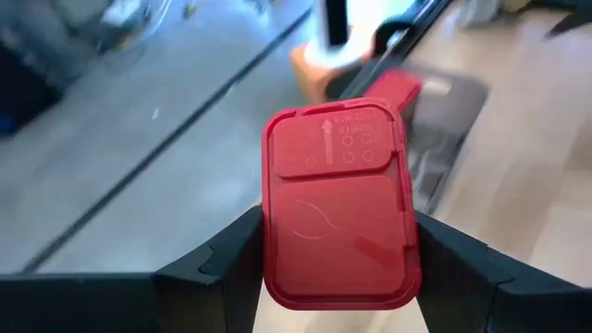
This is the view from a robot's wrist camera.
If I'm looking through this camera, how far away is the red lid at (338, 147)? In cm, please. The red lid at (338, 147) sits about 9.4cm away.
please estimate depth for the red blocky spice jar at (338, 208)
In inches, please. Roughly 3.5in from the viewpoint.
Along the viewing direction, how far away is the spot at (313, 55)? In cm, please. That's 149.4cm.
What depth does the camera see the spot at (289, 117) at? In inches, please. 4.0in, roughly.
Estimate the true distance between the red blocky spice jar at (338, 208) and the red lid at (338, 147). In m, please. Estimated: 0.019m.
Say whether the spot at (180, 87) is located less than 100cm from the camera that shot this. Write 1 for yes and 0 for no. 0
